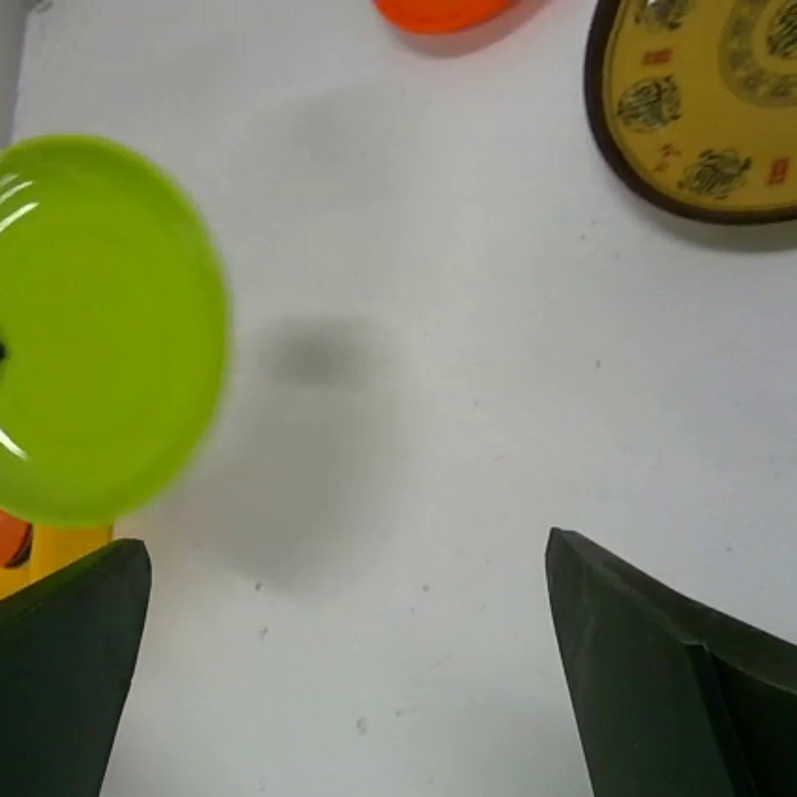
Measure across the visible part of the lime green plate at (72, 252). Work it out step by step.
True span ≈ 15.3 cm
Edge pixels: (68, 137), (68, 526)
Span in the image = 526 − 137 = 389 px
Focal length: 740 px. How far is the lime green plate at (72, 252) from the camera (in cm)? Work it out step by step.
Distance = focal length × true span ÷ span in the image = 740 × 15.3 ÷ 389 = 29.1 cm
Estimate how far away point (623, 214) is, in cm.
29.1
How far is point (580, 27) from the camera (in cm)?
31.0
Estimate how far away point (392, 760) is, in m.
0.35
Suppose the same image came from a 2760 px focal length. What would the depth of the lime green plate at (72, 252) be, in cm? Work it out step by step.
Distance = focal length × true span ÷ span in the image = 2760 × 15.3 ÷ 389 = 108.6 cm
